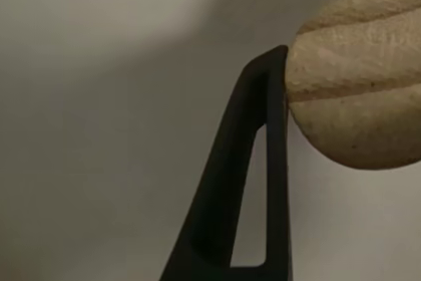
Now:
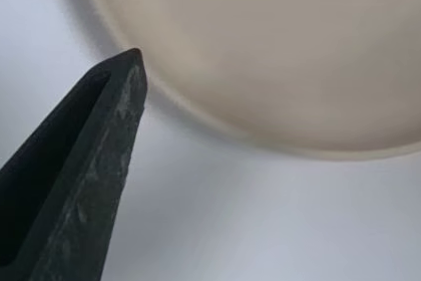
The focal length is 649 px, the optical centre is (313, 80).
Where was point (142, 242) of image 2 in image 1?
out of view
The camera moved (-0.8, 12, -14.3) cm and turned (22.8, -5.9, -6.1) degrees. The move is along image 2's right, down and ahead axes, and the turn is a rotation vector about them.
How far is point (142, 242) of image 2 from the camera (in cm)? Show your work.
Same point in image 1: out of view, so can't triangulate
Depth by eye ≈ 27.4 cm
